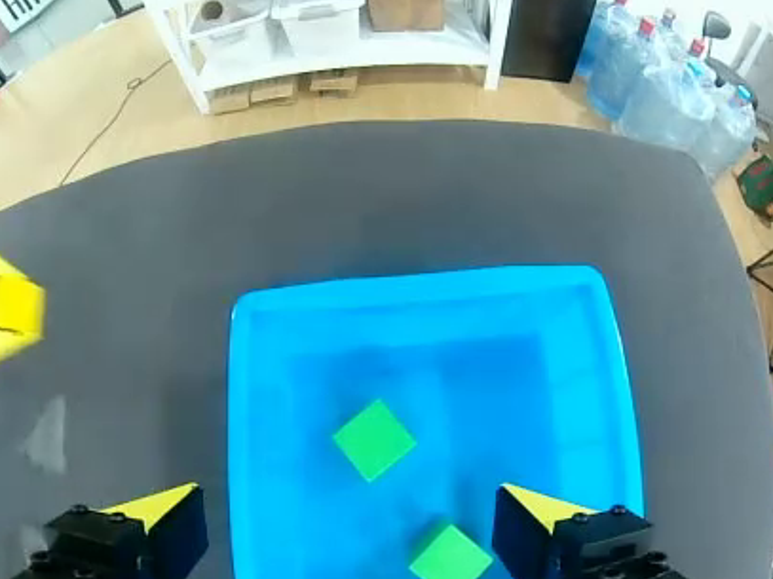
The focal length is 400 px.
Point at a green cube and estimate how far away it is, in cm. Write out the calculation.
Pixel: (375, 439)
Opposite edges: (349, 460), (397, 421)
Size in pixels = sqrt((397 - 349)^2 + (460 - 421)^2) = 62 px
Real size: about 2.9 cm
Depth = focal length * real size / size in pixels = 400 * 2.9 / 62 = 18.7 cm
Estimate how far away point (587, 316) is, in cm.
16.6
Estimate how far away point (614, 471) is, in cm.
14.6
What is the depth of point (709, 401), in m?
0.203
